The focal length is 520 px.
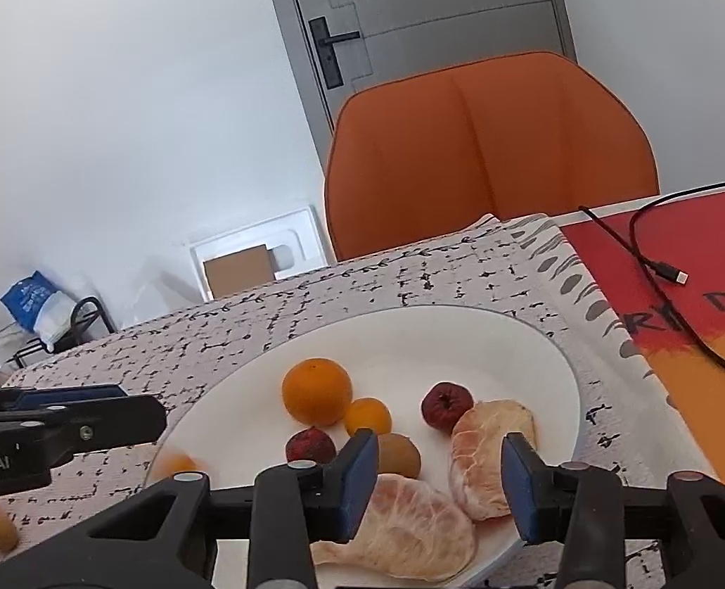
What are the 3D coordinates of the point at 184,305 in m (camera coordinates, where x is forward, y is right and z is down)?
(1.771, -0.625, 0.035)

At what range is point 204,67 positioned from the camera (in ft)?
5.142

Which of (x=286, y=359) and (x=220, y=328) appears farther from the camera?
(x=220, y=328)

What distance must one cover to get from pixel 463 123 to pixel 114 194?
4.798ft

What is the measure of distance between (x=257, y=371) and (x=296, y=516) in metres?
0.233

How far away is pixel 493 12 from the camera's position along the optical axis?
4.768 ft

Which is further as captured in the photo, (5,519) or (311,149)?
(311,149)

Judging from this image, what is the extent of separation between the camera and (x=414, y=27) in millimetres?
1489

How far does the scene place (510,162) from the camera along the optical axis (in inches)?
29.30

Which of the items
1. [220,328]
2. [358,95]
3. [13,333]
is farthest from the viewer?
[13,333]

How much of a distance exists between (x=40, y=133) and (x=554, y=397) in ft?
6.770

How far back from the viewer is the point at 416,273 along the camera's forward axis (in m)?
0.437

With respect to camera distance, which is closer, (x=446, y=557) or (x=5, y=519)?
(x=446, y=557)

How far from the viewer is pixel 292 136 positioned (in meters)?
1.652

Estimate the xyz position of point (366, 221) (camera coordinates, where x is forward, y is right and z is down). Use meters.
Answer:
(0.699, 0.004, -0.097)

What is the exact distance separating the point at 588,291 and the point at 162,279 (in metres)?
1.799

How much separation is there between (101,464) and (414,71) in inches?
59.32

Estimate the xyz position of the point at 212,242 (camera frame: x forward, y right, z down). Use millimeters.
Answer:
(1792, -528, -183)

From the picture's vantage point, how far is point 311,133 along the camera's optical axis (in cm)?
164.4

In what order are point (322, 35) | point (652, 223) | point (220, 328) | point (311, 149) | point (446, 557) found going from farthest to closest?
point (311, 149) → point (322, 35) → point (220, 328) → point (652, 223) → point (446, 557)

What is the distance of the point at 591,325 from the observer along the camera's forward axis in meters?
0.281

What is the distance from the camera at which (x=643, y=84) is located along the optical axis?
3.601 ft

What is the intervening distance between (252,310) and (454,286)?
0.646 ft
